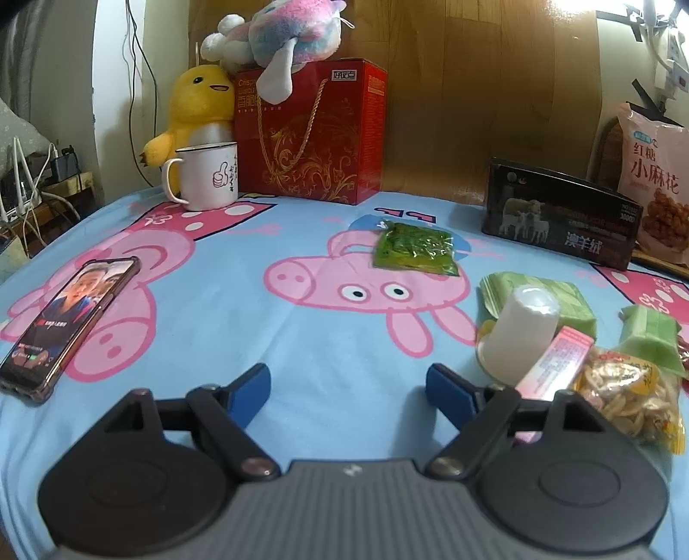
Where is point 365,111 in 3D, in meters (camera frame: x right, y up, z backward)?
(0.017, 0.239, -0.367)

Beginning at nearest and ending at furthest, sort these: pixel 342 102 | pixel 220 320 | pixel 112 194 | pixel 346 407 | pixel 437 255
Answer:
pixel 346 407 < pixel 220 320 < pixel 437 255 < pixel 342 102 < pixel 112 194

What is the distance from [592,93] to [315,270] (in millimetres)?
522

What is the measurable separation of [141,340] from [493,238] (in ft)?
1.160

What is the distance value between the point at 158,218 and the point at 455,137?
463mm

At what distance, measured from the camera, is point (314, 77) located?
35.2 cm

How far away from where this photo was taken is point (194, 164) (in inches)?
13.95

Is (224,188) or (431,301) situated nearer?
(431,301)

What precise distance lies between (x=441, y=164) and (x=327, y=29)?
0.927 feet

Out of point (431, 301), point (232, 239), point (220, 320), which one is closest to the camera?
point (220, 320)

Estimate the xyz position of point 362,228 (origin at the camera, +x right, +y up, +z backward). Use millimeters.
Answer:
(10, 71, -333)

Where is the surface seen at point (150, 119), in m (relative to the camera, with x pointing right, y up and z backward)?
(-0.472, 0.410, -0.549)

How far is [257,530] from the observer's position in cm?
4.2

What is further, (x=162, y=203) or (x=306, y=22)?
(x=162, y=203)

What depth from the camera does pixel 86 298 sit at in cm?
19.6

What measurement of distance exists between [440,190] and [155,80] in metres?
0.673

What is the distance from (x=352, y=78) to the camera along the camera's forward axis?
1.109 ft

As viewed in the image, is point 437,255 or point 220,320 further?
point 437,255

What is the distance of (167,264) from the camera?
258 millimetres

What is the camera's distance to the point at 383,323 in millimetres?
202

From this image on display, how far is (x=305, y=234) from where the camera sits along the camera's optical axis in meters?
0.319

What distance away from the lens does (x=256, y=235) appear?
314 mm

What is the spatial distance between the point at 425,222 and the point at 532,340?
0.245m
